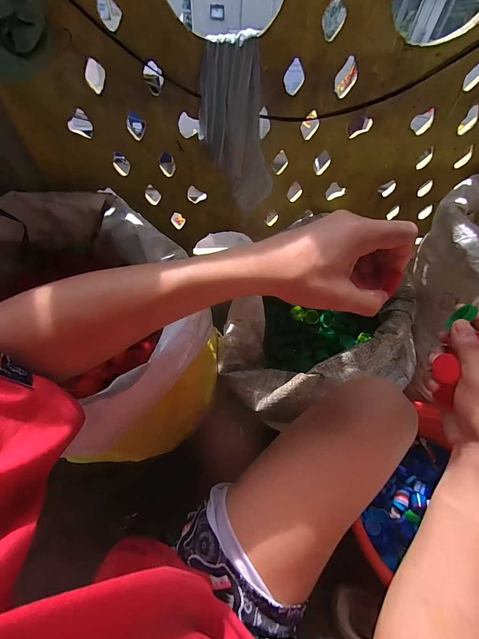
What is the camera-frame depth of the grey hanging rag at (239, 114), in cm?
49.5
